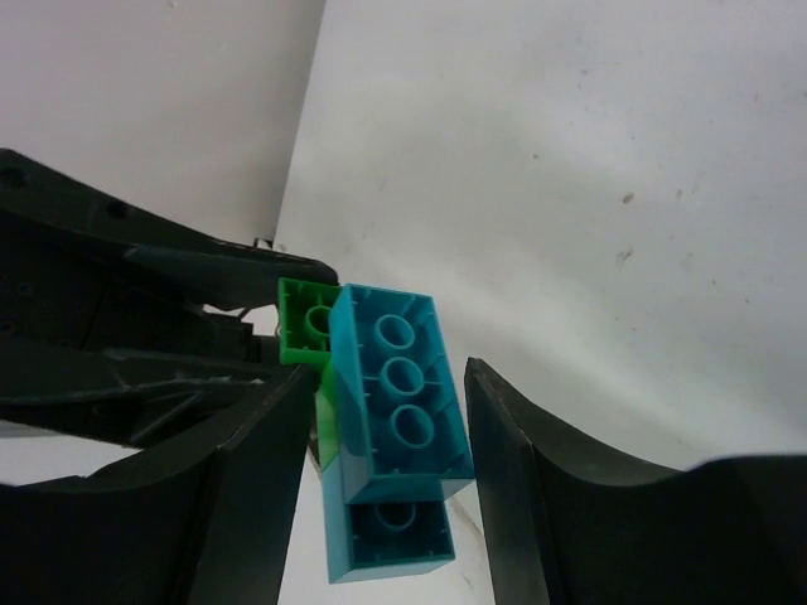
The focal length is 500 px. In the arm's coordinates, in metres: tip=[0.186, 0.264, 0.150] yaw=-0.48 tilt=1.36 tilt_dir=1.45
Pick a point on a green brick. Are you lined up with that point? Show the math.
Green brick: pixel (307, 301)
Where the gripper would land if lowered vertically: (392, 370)
Offset right in the picture ≈ -0.037 m
Offset up in the picture ≈ 0.029 m
Picture right, in the arm's axes = (cos(yaw), sin(yaw)) = (cos(-0.48), sin(-0.48)) = (0.887, -0.462)
Picture up, in the arm's axes = (-sin(yaw), cos(yaw)) = (0.462, 0.887)
Move = offset right × picture right + offset up × picture up = -0.037 × (0.887, -0.462) + 0.029 × (0.462, 0.887) = (-0.019, 0.043) m
New position = tip + move = (0.186, 0.264) + (-0.019, 0.043) = (0.167, 0.307) m
Length of the move = √((-0.019)² + 0.043²) = 0.047 m
Lined up (within 0.02 m)? 0.047 ≥ 0.02, so no
